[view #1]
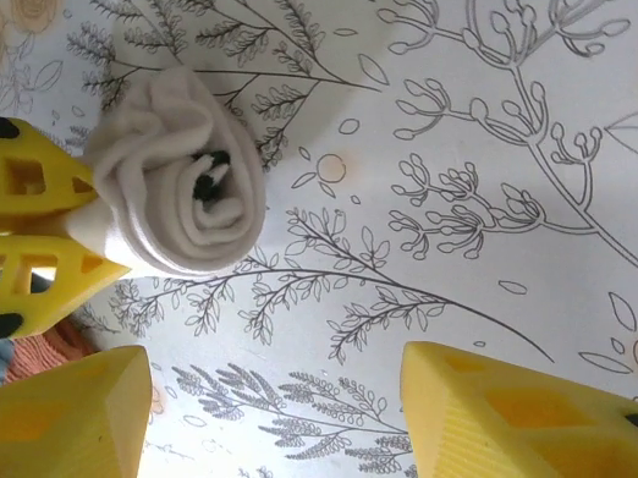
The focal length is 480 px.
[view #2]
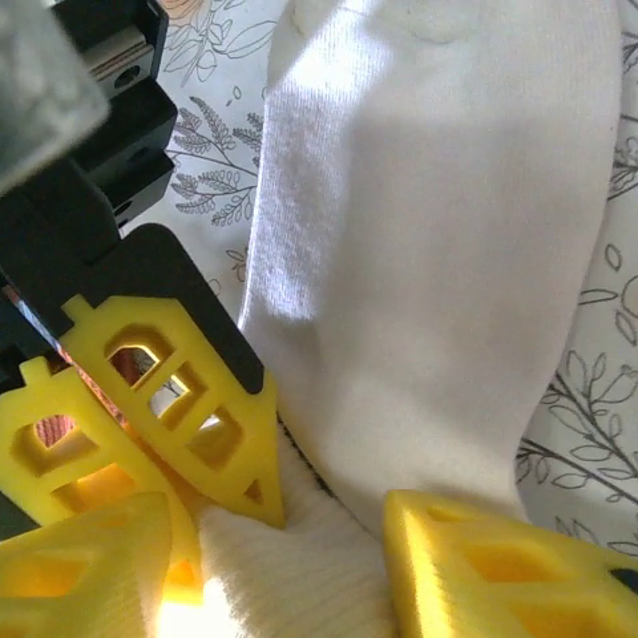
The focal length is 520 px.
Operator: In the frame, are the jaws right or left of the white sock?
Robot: left
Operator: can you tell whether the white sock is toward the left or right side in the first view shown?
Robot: left
